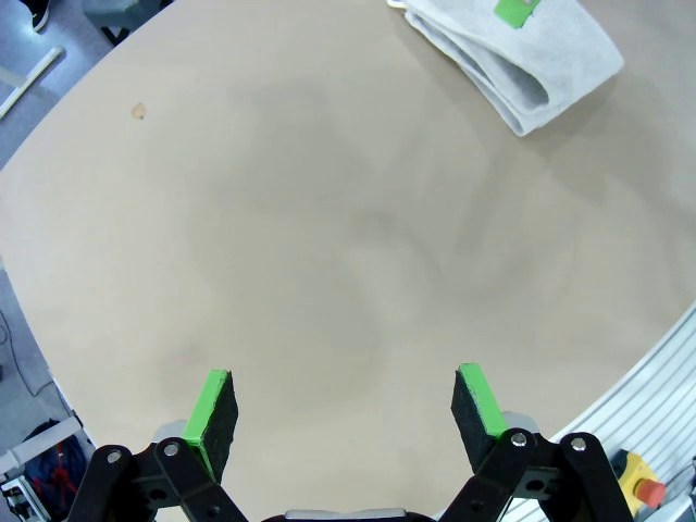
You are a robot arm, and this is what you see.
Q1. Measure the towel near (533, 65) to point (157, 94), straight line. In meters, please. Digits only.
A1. 0.369

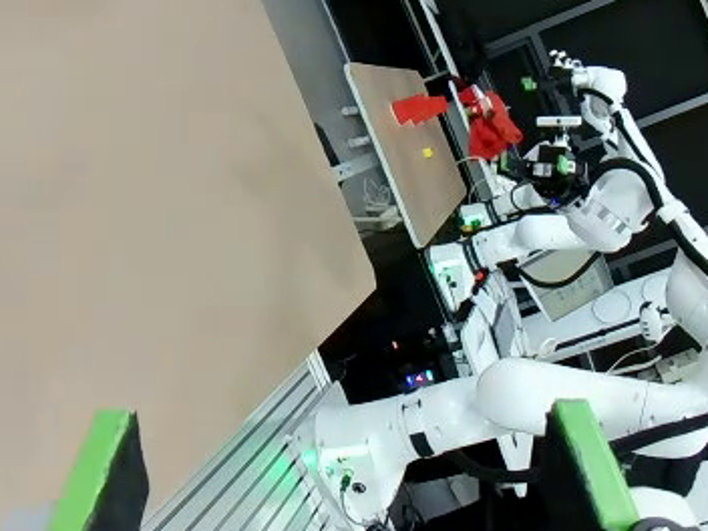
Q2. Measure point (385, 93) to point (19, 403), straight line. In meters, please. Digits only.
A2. 1.984

